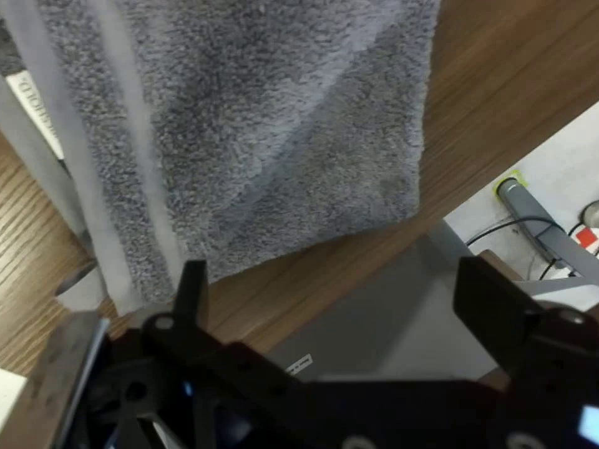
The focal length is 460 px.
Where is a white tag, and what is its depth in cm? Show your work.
Location: (22, 83)
Opposite edges: (16, 73), (62, 159)
Size in pixels = √((62 - 16)² + (159 - 73)²) = 98 px
True size ≈ 4.0 cm
Distance = focal length · true size / size in pixels = 460 · 4.0 / 98 = 18.8 cm
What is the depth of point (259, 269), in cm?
27.8
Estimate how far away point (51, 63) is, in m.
0.185
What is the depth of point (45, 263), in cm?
24.3
